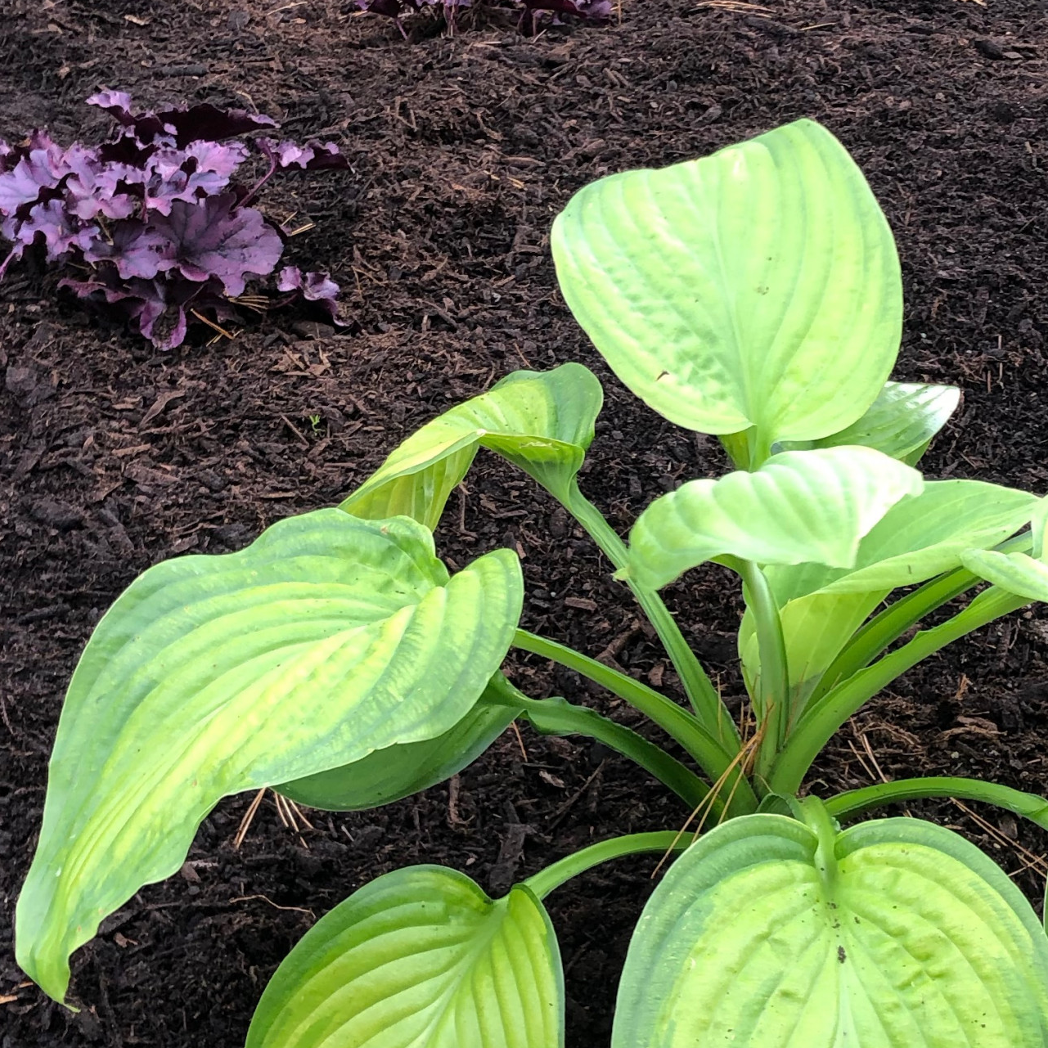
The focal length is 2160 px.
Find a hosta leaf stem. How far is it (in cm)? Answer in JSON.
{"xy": [873, 685], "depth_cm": 99.7}
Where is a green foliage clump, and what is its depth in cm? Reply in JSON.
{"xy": [780, 897], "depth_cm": 83.3}
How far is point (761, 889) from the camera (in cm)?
83.3
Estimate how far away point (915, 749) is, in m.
1.14
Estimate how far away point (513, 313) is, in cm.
144.0
